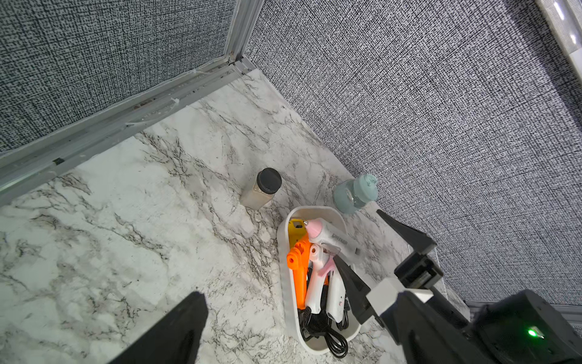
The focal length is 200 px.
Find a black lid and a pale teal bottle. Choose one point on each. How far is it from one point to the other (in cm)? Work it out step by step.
Black lid: at (267, 177), depth ≈ 35.1 cm
Pale teal bottle: at (354, 192), depth ≈ 50.4 cm
Offset in the image plane ≈ 19.5 cm
Depth offset = 50.4 − 35.1 = 15.3 cm
Straight-line distance = √(offset in the image plane² + depth offset²) = √(19.5² + 15.3²) = 24.8 cm
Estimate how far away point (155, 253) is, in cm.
31.8
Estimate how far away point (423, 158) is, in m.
0.554
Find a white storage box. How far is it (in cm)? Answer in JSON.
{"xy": [308, 213], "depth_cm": 44.6}
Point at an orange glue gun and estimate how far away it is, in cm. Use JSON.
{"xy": [298, 257], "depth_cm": 34.0}
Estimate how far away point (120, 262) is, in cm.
29.3
